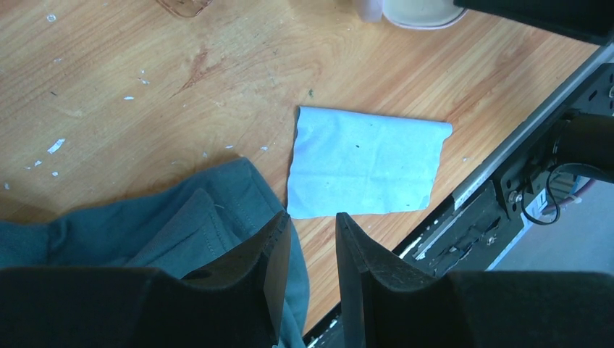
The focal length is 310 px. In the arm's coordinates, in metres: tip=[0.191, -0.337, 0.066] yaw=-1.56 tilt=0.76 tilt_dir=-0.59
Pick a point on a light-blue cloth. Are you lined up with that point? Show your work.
Light-blue cloth: at (366, 163)
Spot straight below the gripper: (271, 185)
Gap right in the image ≈ 0.073 m
Gap up in the image ≈ 0.007 m
Image right, in the arm's axes = (cos(yaw), sin(yaw)) = (cos(-1.56), sin(-1.56)) = (0.011, -1.000)
Image up, in the arm's axes = (-sin(yaw), cos(yaw)) = (1.000, 0.011)
Move = gap right * image right + gap up * image up = 0.073 * (0.011, -1.000) + 0.007 * (1.000, 0.011) = (0.008, -0.073) m
New position = tip + move = (0.191, -0.337) + (0.008, -0.073) = (0.199, -0.410) m
Length of the move = sqrt(0.008^2 + (-0.073)^2) = 0.073 m
Lined up (within 0.02 m)? 0.073 >= 0.02, so no
